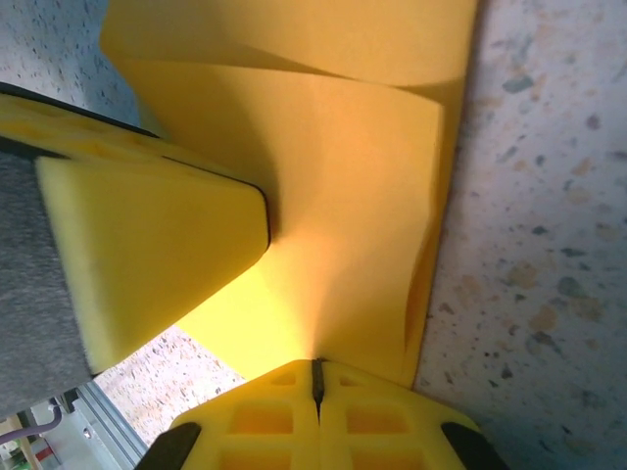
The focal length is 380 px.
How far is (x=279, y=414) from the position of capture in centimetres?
7.1

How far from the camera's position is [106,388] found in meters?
0.258

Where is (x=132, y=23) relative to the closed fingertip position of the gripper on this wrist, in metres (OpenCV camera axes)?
(-0.048, -0.090, 0.004)

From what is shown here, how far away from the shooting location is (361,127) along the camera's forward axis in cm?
6.3

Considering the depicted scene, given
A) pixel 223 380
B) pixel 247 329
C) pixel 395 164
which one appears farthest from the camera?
pixel 223 380

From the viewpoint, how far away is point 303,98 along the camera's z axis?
0.223 feet

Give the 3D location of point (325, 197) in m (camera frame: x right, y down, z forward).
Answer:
(0.002, -0.008, 0.073)

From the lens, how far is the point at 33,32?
0.472ft

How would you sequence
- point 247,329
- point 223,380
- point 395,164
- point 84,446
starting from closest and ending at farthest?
point 395,164
point 247,329
point 223,380
point 84,446

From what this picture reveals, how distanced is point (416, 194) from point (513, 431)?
4.4 cm

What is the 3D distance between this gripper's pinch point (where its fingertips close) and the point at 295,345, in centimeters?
1.1

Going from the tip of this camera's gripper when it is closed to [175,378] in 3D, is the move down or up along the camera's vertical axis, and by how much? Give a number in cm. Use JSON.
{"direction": "down", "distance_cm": 2.5}

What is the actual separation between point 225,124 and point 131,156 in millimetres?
22

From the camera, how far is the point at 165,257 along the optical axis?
0.064 meters

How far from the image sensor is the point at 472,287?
61 millimetres

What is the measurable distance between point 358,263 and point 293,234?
1.6 centimetres

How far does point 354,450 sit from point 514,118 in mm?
52

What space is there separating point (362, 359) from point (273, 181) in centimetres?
4.2

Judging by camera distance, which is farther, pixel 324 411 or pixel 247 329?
pixel 247 329

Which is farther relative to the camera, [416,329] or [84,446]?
[84,446]

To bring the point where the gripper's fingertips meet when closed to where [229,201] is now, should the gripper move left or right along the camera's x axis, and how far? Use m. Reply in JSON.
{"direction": "left", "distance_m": 0.017}

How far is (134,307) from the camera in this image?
6.2 centimetres

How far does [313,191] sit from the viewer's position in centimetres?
7.4

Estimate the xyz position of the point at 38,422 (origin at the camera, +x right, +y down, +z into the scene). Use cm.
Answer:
(-29.4, 19.6, 40.4)

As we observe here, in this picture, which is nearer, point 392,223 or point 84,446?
point 392,223

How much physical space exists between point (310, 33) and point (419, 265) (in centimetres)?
4.3

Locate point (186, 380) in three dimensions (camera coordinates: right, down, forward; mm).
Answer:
(-52, 58, 156)
